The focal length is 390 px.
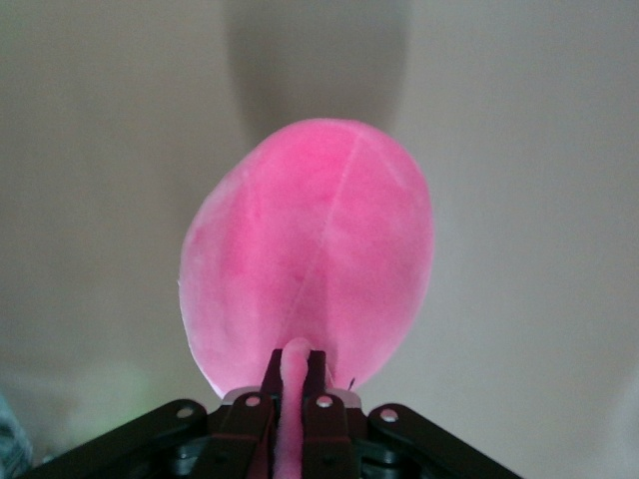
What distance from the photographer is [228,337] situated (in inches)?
6.99

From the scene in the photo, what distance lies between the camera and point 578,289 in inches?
16.39

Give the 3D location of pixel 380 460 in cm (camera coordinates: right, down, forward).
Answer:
(1.6, 6.1, 10.8)

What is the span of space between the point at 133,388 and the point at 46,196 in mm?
375

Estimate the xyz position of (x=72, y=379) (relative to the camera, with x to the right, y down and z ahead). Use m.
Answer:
(-0.460, 0.250, 0.704)

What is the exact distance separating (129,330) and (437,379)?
0.466 metres

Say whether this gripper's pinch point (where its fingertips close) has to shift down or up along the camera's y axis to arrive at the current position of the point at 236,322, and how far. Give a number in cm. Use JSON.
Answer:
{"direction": "up", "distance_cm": 2.7}

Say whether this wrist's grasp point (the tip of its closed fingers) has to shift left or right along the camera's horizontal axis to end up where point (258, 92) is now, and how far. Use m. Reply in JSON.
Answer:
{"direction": "left", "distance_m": 0.052}

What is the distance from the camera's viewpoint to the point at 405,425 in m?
0.107

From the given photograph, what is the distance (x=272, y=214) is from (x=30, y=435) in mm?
977

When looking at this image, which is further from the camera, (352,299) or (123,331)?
(123,331)

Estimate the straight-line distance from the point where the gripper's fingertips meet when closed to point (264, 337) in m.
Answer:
0.026

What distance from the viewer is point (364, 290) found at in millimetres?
177

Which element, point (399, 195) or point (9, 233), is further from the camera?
point (9, 233)

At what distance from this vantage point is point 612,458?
21.14 inches

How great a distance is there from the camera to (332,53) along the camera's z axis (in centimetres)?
34.2

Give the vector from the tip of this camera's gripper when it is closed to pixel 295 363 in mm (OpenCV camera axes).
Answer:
(1, -19, -26)

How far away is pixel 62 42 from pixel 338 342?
1.372 feet

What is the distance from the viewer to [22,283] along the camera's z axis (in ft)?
1.903

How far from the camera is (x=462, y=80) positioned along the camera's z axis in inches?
13.13

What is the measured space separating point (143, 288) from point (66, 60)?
0.960ft

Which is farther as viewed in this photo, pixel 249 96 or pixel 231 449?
pixel 249 96

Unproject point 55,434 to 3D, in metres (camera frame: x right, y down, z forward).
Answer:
(-0.574, 0.410, 0.824)

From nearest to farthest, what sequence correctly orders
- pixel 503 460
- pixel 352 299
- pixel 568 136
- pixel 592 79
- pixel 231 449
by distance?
pixel 231 449, pixel 352 299, pixel 592 79, pixel 568 136, pixel 503 460

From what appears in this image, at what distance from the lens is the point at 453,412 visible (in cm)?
55.8

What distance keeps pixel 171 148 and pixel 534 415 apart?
57.9 centimetres

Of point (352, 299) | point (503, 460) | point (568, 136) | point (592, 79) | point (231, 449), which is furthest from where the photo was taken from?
point (503, 460)
